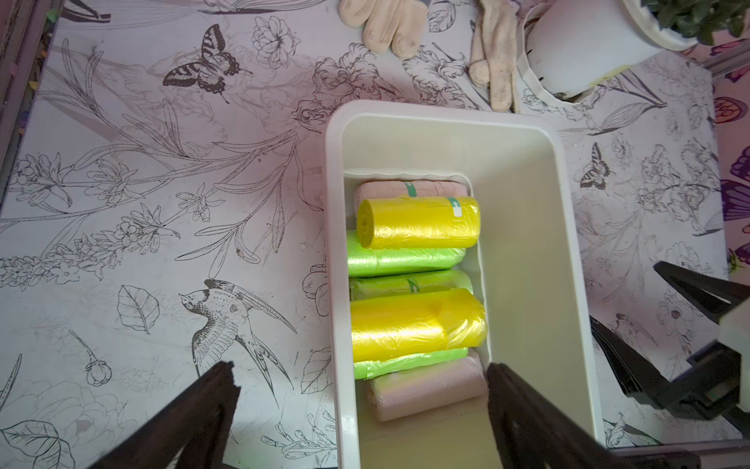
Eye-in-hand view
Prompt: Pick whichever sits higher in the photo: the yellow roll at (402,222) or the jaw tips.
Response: the yellow roll at (402,222)

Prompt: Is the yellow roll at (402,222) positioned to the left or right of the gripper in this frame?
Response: right

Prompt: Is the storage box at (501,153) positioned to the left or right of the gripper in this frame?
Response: right

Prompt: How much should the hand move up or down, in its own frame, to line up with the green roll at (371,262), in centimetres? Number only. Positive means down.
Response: 6.0

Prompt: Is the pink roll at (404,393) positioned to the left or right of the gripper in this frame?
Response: right

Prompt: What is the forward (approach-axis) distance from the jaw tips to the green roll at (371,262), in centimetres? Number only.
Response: 16.2

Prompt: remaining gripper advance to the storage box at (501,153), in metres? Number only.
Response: 0.203

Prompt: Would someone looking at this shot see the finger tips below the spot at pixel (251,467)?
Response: no

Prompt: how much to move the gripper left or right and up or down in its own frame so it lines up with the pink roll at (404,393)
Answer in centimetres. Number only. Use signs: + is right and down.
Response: [4.3, 17.4]

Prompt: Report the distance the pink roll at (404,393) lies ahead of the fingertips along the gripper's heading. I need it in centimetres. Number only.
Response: 10.8

